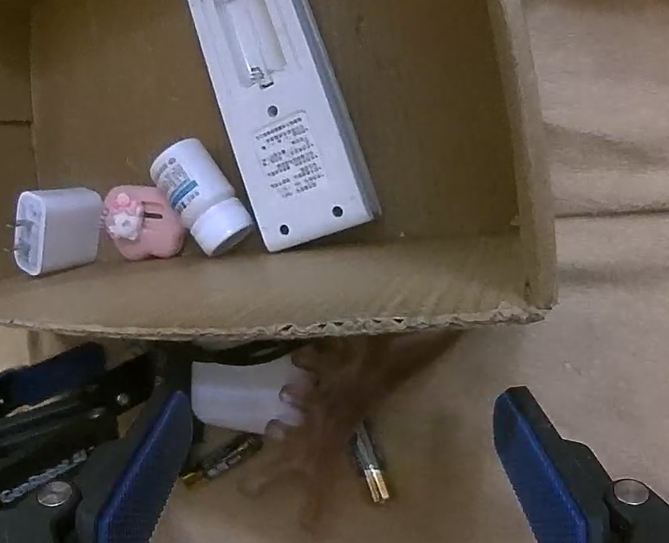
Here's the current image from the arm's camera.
further back: the cardboard box at (x=519, y=96) or the remote at (x=282, y=104): the remote
front-most of the white block at (x=242, y=392), the white charger at (x=58, y=232): the white block
camera depth of the pink charm at (x=138, y=224): 22 centimeters
the dark battery at (x=222, y=460) z distance from camera: 19 centimeters
point (x=380, y=197)-point (x=36, y=203) closer to camera: point (x=380, y=197)
